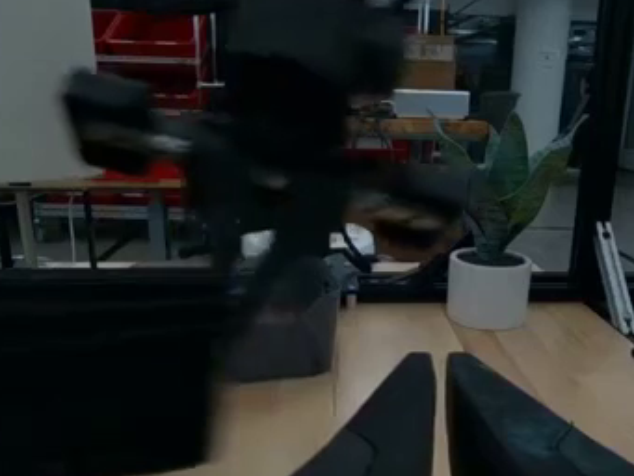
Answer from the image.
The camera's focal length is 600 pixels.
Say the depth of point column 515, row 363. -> 574 mm
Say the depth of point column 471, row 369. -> 93 mm
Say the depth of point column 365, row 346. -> 626 mm
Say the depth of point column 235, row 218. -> 247 mm
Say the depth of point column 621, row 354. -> 590 mm
